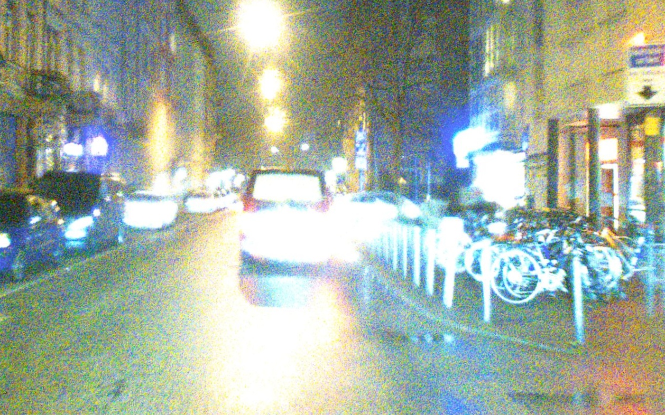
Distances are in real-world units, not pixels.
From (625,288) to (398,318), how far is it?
384 cm

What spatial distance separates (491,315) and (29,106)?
23.5 meters

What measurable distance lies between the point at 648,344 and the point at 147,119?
50.5 metres

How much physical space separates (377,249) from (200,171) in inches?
1940

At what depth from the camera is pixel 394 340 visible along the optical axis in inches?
350

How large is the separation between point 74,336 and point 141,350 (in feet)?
3.49

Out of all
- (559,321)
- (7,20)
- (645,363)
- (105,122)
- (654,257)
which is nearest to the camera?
(645,363)

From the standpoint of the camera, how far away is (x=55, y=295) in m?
12.6

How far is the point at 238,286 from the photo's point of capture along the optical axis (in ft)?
45.1

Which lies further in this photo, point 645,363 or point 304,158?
point 304,158

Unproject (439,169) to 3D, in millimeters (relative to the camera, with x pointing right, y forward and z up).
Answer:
(7092, 57171, 2444)

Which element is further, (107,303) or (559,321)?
(107,303)

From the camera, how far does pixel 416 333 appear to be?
9692mm

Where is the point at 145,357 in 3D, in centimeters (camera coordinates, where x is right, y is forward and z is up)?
(-177, 806, -135)

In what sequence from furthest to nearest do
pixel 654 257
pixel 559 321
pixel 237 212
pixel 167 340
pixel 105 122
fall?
pixel 105 122
pixel 237 212
pixel 654 257
pixel 559 321
pixel 167 340

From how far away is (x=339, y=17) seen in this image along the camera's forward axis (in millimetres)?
31985

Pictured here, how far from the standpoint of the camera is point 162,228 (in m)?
31.6

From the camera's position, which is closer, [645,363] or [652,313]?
[645,363]

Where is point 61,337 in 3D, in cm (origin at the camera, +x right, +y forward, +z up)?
(-289, 905, -132)

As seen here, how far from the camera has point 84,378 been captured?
726 cm

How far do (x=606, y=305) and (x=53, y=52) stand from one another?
2714 centimetres

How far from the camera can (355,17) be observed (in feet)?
104

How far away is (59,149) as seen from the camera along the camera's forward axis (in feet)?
103
